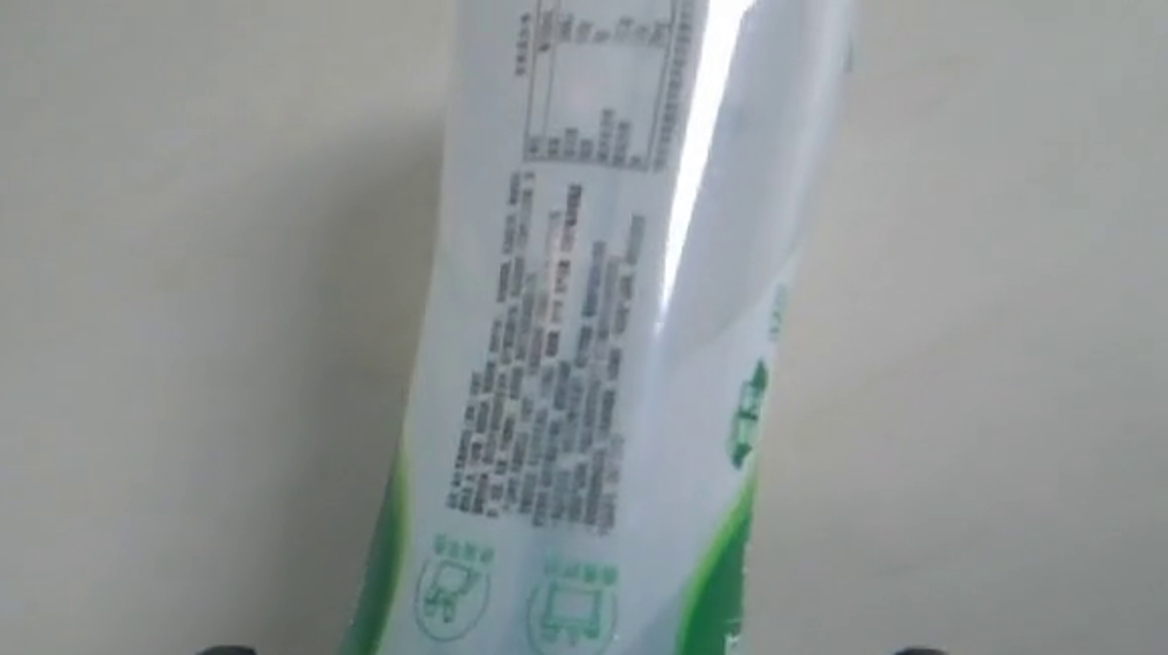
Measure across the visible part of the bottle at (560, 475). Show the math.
Real size: about 5.1 cm
Edge pixels: (402, 449), (748, 506)
Apparent size = sqrt((748 - 402)^2 + (506 - 449)^2) = 351 px
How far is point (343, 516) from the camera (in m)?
0.21
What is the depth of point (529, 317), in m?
0.13
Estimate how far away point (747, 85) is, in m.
0.13
